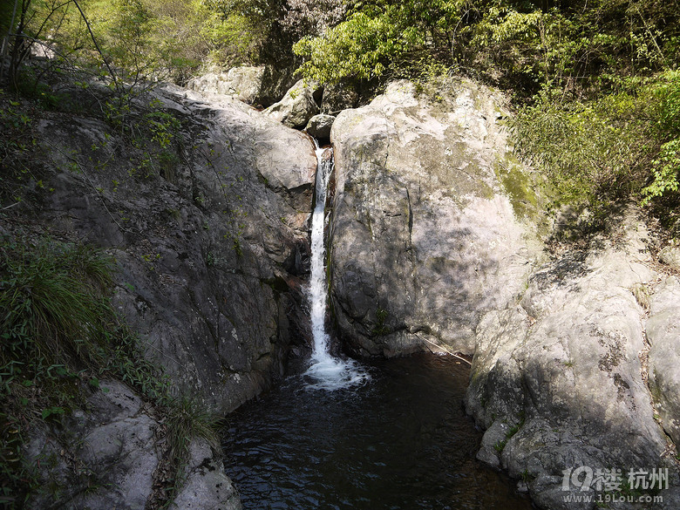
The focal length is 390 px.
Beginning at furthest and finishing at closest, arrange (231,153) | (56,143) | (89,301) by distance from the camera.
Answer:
1. (231,153)
2. (56,143)
3. (89,301)

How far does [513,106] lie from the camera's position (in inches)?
476

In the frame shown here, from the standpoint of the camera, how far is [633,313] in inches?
258

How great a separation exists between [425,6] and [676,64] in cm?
689

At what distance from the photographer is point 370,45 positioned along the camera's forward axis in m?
12.6

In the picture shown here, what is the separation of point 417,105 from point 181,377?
404 inches

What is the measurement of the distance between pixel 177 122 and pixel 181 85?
1502cm

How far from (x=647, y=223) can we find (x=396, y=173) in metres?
5.83

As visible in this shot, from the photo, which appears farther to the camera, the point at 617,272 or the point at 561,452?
the point at 617,272

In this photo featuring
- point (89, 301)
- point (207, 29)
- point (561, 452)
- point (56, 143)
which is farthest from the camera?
point (207, 29)

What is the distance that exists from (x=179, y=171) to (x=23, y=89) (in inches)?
120

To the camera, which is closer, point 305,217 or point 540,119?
point 540,119

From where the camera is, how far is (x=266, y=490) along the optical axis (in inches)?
219

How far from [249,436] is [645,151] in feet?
30.6

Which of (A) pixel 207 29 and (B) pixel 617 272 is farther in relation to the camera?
(A) pixel 207 29

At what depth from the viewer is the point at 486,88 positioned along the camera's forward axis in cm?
1239

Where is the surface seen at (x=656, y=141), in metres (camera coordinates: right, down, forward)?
(6.21, -2.22, 7.62)

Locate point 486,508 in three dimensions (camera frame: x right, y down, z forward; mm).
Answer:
(2023, 3514, 5383)

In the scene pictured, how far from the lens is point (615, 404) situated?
18.8 ft

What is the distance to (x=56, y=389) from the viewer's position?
3764 mm

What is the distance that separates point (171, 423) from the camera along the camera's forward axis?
4.39 meters

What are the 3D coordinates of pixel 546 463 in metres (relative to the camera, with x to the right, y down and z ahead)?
(3.01, 3.04, 5.66)

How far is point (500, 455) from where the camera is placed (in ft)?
20.4
